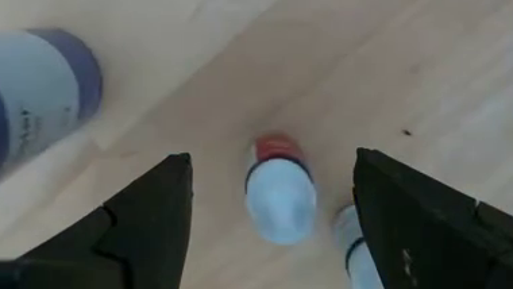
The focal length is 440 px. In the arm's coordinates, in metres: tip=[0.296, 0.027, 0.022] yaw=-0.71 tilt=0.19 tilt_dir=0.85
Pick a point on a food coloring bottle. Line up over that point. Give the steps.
Food coloring bottle: pixel (281, 192)
Going straight down, the gripper lands at: (268, 155)
Gap right in the picture ≈ 0.003 m
Gap up in the picture ≈ -0.007 m
Picture right, in the arm's axes = (cos(yaw), sin(yaw)) = (cos(-0.71), sin(-0.71)) = (0.758, -0.652)
Picture up, in the arm's axes = (-sin(yaw), cos(yaw)) = (0.652, 0.758)
Move = gap right × picture right + gap up × picture up = 0.003 × (0.758, -0.652) + (-0.007) × (0.652, 0.758) = (-0.002, -0.007) m
Target = tip + move = (0.296, 0.027) + (-0.002, -0.007) = (0.294, 0.020) m
Length of the move = √((-0.002)² + (-0.007)²) = 0.007 m
Already lined up (within 0.02 m)? 0.007 < 0.02, so yes
